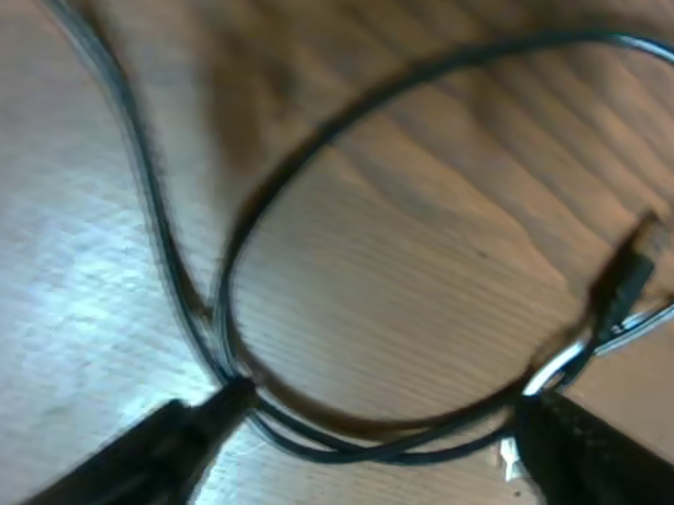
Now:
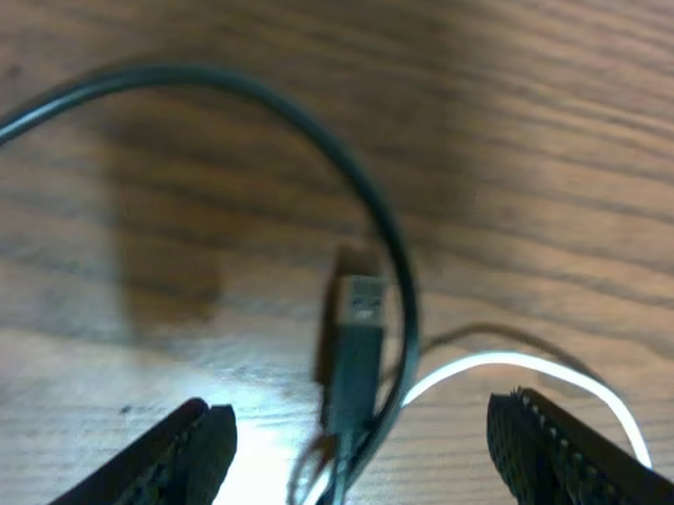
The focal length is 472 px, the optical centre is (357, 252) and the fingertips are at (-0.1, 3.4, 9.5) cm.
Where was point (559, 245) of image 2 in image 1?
out of view
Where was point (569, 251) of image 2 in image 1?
out of view
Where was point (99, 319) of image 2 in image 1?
[503, 187]
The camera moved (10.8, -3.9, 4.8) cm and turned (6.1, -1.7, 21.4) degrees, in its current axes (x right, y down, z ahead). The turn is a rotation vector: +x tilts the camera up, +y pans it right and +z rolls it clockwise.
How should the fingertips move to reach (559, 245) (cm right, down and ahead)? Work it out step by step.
Same point in image 1: out of view, so can't triangulate
Depth ≈ 14.6 cm
Right of the camera = (x - centre x) × depth / focal length = (559 - 357) × 14.6 / 472 = 6.2 cm
Down from the camera = (y - centre y) × depth / focal length = (245 - 252) × 14.6 / 472 = -0.2 cm
From the fingertips = (right, down, depth) - fingertips = (6.2, -0.2, 14.6) - (-0.1, 3.4, 9.5) = (6.3, -3.6, 5.1) cm
Is that point where the fingertips would close? no
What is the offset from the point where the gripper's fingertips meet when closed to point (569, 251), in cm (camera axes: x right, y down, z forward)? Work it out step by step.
Same point in image 1: out of view, so can't triangulate
Depth ≈ 14.7 cm
Right of the camera = (x - centre x) × depth / focal length = (569 - 357) × 14.7 / 472 = 6.6 cm
Down from the camera = (y - centre y) × depth / focal length = (251 - 252) × 14.7 / 472 = 0.0 cm
From the fingertips = (right, down, depth) - fingertips = (6.6, 0.0, 14.7) - (-0.1, 3.4, 9.5) = (6.7, -3.4, 5.2) cm
Is that point where the fingertips would close? no
